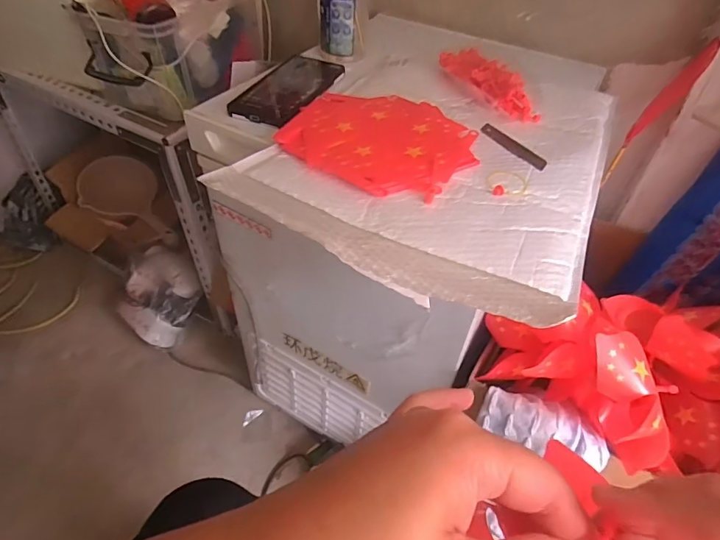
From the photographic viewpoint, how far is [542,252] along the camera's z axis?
36.9cm

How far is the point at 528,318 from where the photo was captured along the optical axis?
304 mm

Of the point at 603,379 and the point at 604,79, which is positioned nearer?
the point at 603,379

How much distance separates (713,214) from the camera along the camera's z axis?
60.1cm

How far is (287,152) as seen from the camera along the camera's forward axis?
1.457 feet

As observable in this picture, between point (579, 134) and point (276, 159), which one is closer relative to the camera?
point (276, 159)

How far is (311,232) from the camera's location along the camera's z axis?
13.97 inches

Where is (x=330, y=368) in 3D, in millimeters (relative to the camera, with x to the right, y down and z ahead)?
(-46, 154, 712)

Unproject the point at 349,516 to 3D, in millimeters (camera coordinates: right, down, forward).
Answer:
(-3, 76, 141)

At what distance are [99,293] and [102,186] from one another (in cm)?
26.4

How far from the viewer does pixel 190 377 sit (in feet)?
3.204

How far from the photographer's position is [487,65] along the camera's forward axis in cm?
56.6

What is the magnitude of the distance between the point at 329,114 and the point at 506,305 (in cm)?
29.6

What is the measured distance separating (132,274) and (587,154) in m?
0.938

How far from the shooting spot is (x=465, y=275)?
0.354 metres

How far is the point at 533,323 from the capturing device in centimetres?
30.1

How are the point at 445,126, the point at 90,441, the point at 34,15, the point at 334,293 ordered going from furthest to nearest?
the point at 90,441 → the point at 34,15 → the point at 334,293 → the point at 445,126

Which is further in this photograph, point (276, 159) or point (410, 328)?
point (410, 328)

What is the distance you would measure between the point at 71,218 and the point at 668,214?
47.66 inches

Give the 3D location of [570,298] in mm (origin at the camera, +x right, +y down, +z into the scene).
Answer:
(156, 21, 338)

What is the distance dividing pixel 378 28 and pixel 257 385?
68.4 cm

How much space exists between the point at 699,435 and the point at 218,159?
0.616 meters

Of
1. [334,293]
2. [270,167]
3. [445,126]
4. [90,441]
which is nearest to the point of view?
[270,167]
